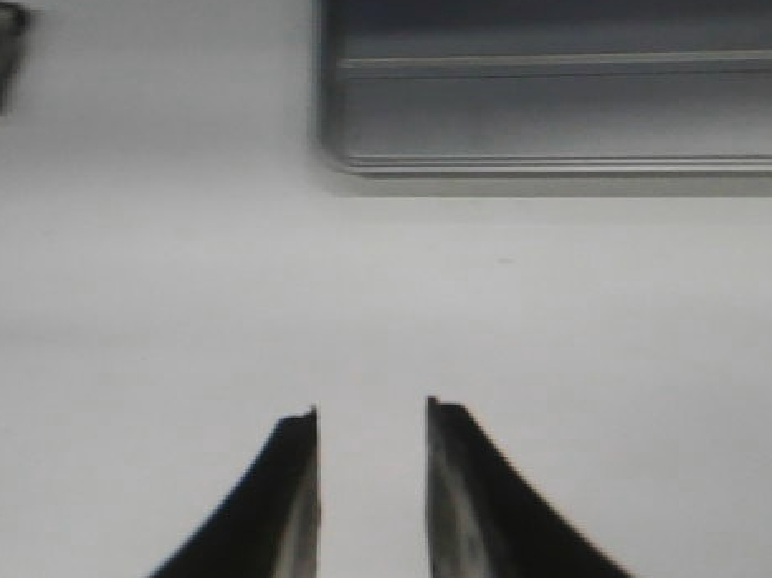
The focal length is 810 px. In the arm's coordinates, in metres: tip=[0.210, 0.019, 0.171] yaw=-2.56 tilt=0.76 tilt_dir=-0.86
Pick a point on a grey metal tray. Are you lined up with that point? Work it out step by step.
Grey metal tray: pixel (554, 20)
Spot straight below the gripper: (438, 536)
Offset right in the image ≈ 0.058 m
Offset up in the image ≈ 0.198 m
Image right, in the arm's axes = (cos(yaw), sin(yaw)) = (cos(-2.56), sin(-2.56)) = (-0.836, -0.549)
Image up, in the arm's axes = (-sin(yaw), cos(yaw)) = (0.549, -0.836)
Move = offset right × image right + offset up × image up = 0.058 × (-0.836, -0.549) + 0.198 × (0.549, -0.836) = (0.060, -0.197) m
New position = tip + move = (0.210, 0.019) + (0.060, -0.197) = (0.270, -0.178) m
Length of the move = √(0.060² + (-0.197)²) = 0.206 m
Lined up (within 0.02 m)? 0.206 ≥ 0.02, so no
